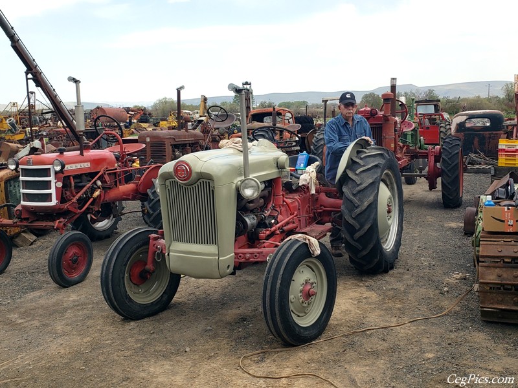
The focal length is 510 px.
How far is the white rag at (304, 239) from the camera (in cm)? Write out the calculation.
Opposite edges: (288, 237), (320, 253)
True size ≈ 26.8 cm
Size in the image = √((320 - 288)² + (253 - 237)²) = 36 px
Depth = focal length · true size / size in the image = 510 · 26.8 / 36 = 379.7 cm
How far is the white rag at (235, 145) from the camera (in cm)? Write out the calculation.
Opposite edges: (219, 141), (252, 146)
True size ≈ 29.5 cm
Size in the image = √((252 - 219)² + (146 - 141)²) = 33 px
Depth = focal length · true size / size in the image = 510 · 29.5 / 33 = 455.9 cm
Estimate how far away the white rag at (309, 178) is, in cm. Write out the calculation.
Opposite edges: (316, 161), (313, 194)
True size ≈ 31.9 cm
Size in the image = √((316 - 313)² + (194 - 161)²) = 33 px
Depth = focal length · true size / size in the image = 510 · 31.9 / 33 = 493.0 cm
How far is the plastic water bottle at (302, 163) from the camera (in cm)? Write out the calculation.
Opposite edges: (304, 151), (299, 173)
True size ≈ 23.6 cm
Size in the image = √((304 - 299)² + (173 - 151)²) = 23 px
Depth = focal length · true size / size in the image = 510 · 23.6 / 23 = 523.3 cm
